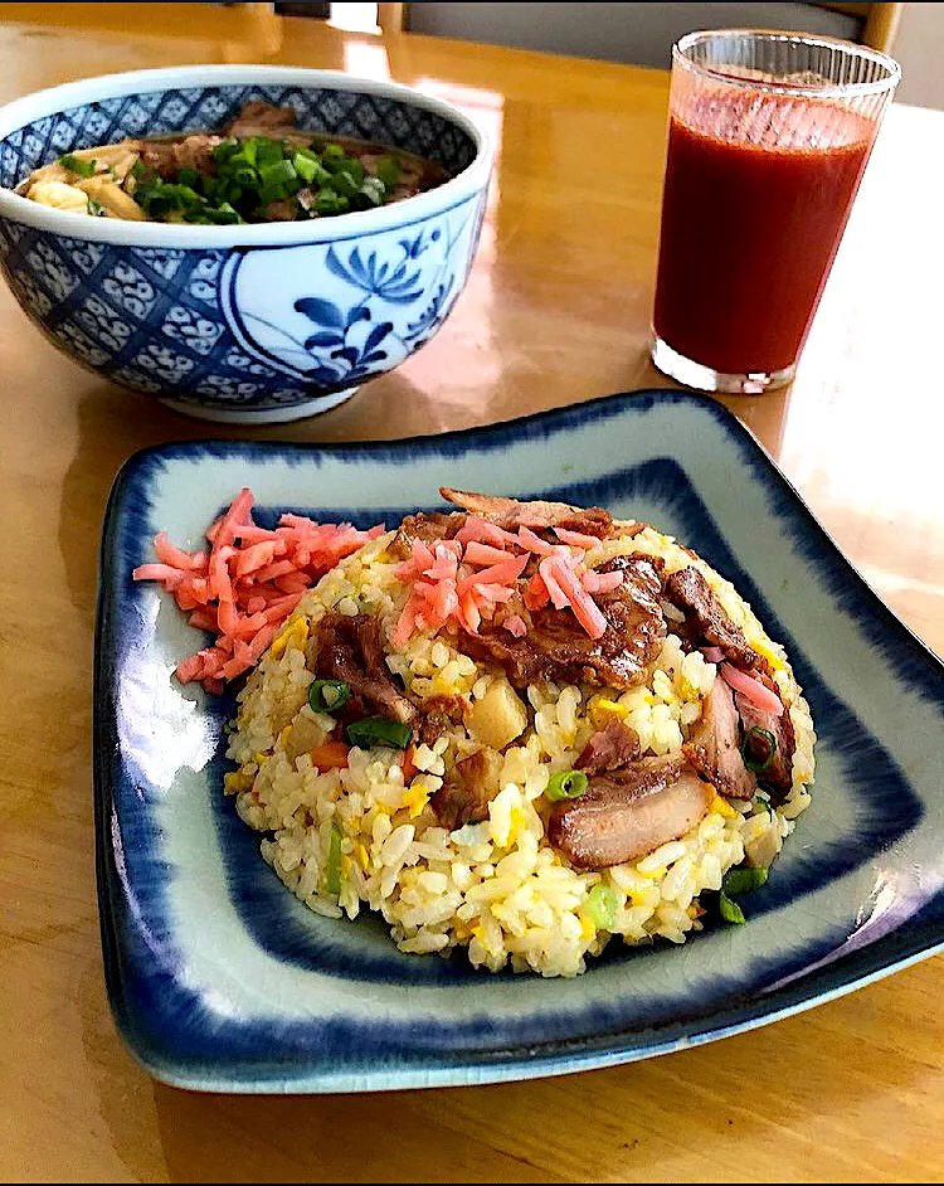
Q1. i need the depth for the glass of tomato juice at (758, 198)
In mm, please.
A1. 573 mm

Q2. Please determine how far apart the chopped green onion at (334, 863) and the glass of tomato juice at (758, 198) are. In mm, please.
A2. 274 mm

Q3. Need depth of the chopped green onion at (334, 863) from the camera. In mm, please.
A3. 426 mm

Q4. Depth of the point at (826, 656) from the viewer? In mm, please.
A4. 473 mm

Q5. How much distance separates the camera from the point at (786, 844)? In mm, please.
A5. 439 mm

Q6. Need depth of the point at (852, 686) from the camera. In mm, please.
A6. 464 mm

